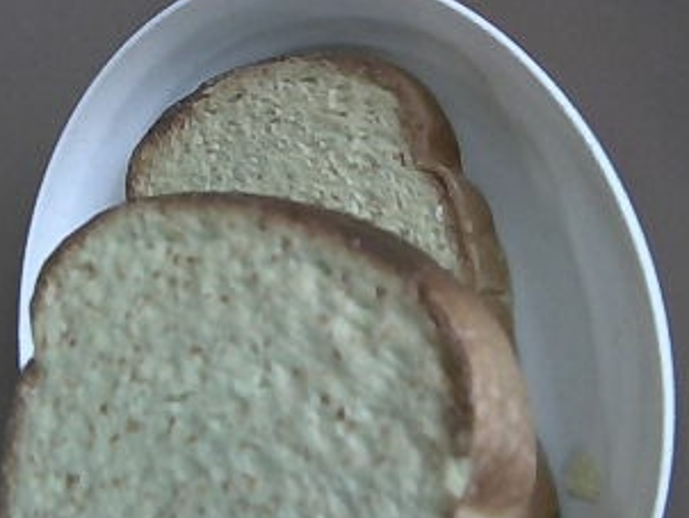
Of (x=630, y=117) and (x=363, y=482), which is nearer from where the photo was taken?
(x=363, y=482)

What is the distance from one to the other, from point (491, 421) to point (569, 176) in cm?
12.3

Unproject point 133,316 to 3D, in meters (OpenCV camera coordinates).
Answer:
(-0.033, 0.009, 0.163)

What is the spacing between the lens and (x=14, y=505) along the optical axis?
175 millimetres

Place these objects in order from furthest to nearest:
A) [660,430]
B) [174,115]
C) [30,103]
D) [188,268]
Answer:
[30,103]
[174,115]
[660,430]
[188,268]

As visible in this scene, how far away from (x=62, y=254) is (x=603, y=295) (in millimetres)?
127

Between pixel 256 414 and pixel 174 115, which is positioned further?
pixel 174 115

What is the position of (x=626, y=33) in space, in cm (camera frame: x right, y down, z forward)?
(6.6, -5.3, 24.5)

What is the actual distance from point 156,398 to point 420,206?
0.11m

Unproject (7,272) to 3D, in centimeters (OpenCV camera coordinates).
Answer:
(-12.0, 0.5, 37.6)

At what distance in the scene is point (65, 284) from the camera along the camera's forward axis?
17.3cm

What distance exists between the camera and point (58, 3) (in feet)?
1.16

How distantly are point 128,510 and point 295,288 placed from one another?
0.04m

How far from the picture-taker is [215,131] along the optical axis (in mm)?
292

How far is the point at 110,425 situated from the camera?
164 mm

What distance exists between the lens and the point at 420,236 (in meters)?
0.26

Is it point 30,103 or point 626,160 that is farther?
point 30,103

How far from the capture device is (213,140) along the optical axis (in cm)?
29.3

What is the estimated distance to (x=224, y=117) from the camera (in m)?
0.29

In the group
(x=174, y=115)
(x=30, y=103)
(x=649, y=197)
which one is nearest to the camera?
(x=649, y=197)

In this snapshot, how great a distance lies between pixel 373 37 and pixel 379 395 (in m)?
0.15

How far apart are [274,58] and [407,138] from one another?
0.05 m

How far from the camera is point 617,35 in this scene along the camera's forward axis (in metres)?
0.25
